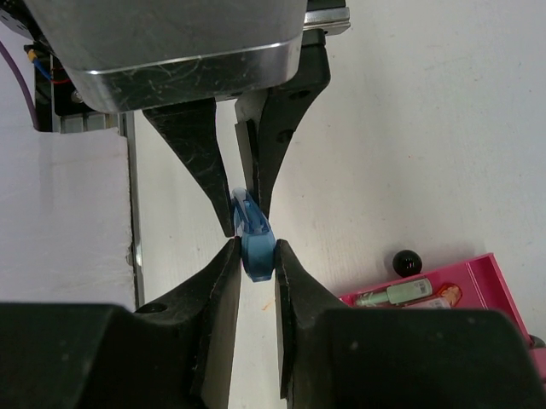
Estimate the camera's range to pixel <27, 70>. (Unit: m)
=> It's 0.441 m away.
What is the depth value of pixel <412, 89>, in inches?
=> Depth: 16.5 in.
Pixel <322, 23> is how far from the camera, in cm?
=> 11.0 cm, roughly.
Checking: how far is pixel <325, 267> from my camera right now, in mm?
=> The depth is 390 mm.
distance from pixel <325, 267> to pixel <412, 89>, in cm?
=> Approximately 24.8 cm.
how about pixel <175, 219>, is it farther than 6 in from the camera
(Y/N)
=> Y
